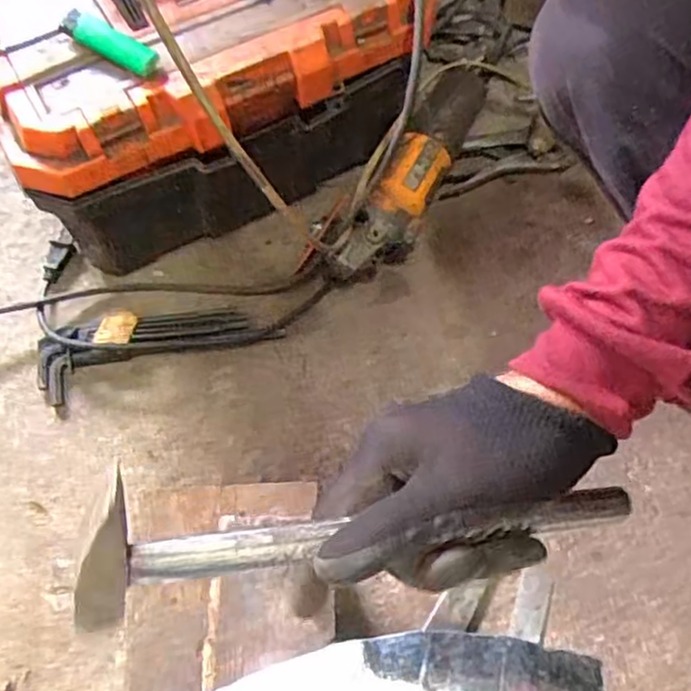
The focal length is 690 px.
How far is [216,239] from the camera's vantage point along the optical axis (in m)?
0.71

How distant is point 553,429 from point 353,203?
39.7 cm

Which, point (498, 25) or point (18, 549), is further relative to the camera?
point (498, 25)

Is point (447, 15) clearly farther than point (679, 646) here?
Yes

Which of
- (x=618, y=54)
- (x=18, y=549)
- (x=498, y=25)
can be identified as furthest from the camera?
(x=498, y=25)

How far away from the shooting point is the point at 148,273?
2.302 feet

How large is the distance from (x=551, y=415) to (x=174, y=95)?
398mm

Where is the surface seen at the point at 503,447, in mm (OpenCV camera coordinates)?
(68, 44, 299)

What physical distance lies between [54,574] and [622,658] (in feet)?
1.57

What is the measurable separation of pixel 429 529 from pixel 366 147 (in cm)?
51.9

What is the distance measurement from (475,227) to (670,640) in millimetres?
429

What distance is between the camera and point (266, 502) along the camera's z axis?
1.886 ft

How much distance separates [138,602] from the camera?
0.55 meters

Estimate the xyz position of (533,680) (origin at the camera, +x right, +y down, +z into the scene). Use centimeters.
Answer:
(11.3, 20.2, 42.0)

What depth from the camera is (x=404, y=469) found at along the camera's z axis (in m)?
0.32

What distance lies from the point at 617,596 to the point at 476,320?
28.1 cm

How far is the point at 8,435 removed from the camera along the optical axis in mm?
634

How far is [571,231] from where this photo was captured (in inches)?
29.09

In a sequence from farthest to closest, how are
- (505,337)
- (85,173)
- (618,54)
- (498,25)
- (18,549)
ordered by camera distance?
1. (498,25)
2. (505,337)
3. (18,549)
4. (85,173)
5. (618,54)

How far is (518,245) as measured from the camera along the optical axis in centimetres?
73.4

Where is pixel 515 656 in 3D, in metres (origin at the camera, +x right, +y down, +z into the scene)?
(0.104, 0.191, 0.428)

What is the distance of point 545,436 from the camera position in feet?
0.98

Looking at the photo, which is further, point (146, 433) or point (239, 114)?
point (146, 433)
